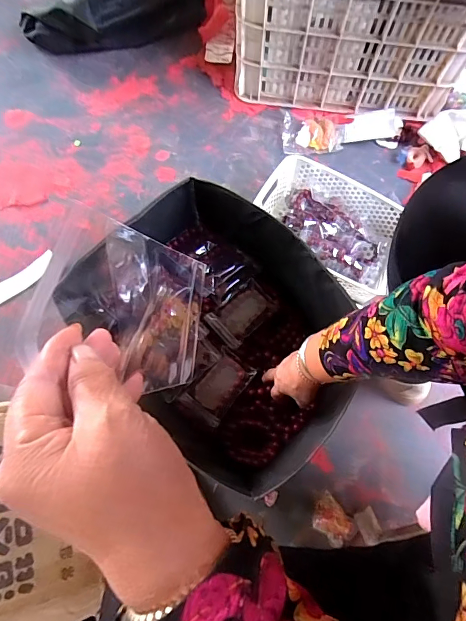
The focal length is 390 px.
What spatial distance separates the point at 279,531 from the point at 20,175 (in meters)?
0.865

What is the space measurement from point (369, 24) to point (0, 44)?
867 mm

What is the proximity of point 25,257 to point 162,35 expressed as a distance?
649 mm

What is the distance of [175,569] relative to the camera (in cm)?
15.6

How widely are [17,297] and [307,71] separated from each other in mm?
762

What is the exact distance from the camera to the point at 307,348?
49.7cm

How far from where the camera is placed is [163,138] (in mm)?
891

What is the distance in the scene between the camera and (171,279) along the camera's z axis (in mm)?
682

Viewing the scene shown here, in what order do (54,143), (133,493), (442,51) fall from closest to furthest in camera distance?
1. (133,493)
2. (442,51)
3. (54,143)

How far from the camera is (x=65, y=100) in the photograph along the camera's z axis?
93.6 centimetres

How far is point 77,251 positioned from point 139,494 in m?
0.724

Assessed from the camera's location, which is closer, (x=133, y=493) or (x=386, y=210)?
(x=133, y=493)

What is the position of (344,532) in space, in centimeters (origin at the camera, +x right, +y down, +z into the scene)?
(18.3, 36.0, 61.8)

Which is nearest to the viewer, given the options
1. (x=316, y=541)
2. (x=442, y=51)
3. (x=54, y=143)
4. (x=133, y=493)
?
(x=133, y=493)

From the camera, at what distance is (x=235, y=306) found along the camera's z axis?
27.24 inches

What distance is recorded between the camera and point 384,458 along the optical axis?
0.672 meters

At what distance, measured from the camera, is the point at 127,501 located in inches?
6.04

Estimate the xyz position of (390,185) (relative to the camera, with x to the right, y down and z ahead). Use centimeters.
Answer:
(36.1, -28.5, 84.9)

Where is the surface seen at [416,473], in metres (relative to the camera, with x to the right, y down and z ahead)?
(0.328, 0.289, 0.666)

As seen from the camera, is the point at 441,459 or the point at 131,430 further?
the point at 441,459

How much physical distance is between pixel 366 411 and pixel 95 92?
37.08 inches

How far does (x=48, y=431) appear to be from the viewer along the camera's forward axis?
17.2cm

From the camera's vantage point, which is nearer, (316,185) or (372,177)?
(316,185)
